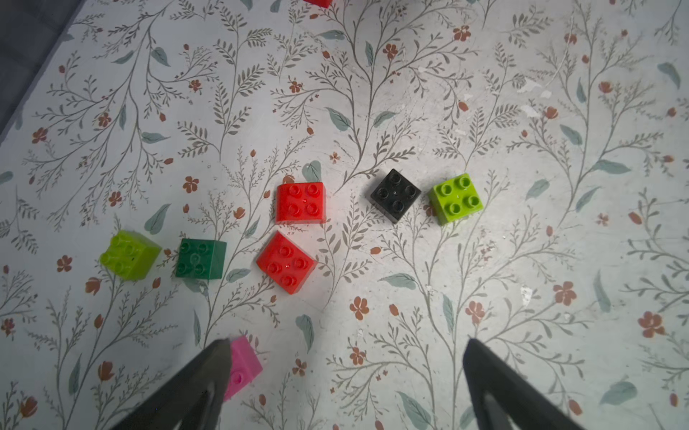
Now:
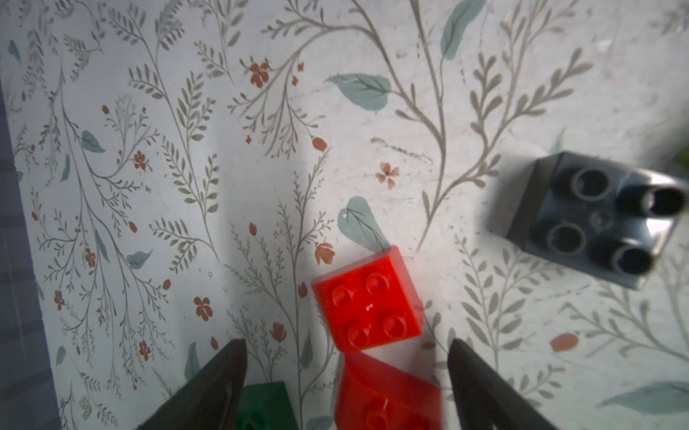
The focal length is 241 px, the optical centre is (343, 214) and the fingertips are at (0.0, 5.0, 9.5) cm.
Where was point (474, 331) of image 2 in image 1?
[343, 237]
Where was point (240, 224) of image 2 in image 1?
[246, 147]
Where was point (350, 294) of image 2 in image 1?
[297, 191]
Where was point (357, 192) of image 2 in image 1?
[318, 159]
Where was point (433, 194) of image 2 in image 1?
[349, 173]
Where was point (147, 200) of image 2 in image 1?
[186, 107]
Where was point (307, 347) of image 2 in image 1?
[254, 226]
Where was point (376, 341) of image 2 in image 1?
[300, 216]
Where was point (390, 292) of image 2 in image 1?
[316, 196]
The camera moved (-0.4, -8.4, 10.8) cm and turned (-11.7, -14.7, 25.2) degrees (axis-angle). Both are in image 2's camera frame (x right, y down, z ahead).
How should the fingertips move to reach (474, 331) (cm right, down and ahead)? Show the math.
Same point in image 1: (343, 237)
Lens distortion: small
With the camera's turn undone = (343, 237) rotated by (11.7, 14.7, -25.2) degrees = (404, 173)
Shift in y = 173 - 331 = -158 px
Pixels from centre = 173 - 214 = -41 px
Depth = (focal length · move down - pixels from centre · move ahead) / shift = (241 · (-8.4) - (-41) · 10.8) / (-158) = (-2024.4 - (-442.8)) / (-158) = -1581.6 / (-158) = 10.0 cm
Right of the camera ≈ 5.4 cm
Down from the camera ≈ 4.6 cm
From the fingertips = (right, down, depth) - fingertips = (5.4, 4.6, 10.0) - (0.0, 5.0, 9.5) = (5.4, -0.4, 0.5) cm
If I closed now, would that point be between the fingertips? no
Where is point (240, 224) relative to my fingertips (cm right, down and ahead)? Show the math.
Same point in image 1: (246, 147)
Lens distortion: small, but non-square pixels can throw off triangulation
Estimated depth ≈ 14.4 cm
Right of the camera = (x - centre x) · depth / focal length = (240 - 343) · 14.4 / 241 = -6.2 cm
Down from the camera = (y - centre y) · depth / focal length = (224 - 214) · 14.4 / 241 = 0.6 cm
From the fingertips = (right, down, depth) - fingertips = (-6.2, 0.6, 14.4) - (0.0, 5.0, 9.5) = (-6.2, -4.4, 4.9) cm
If I closed now, would that point be between the fingertips? no
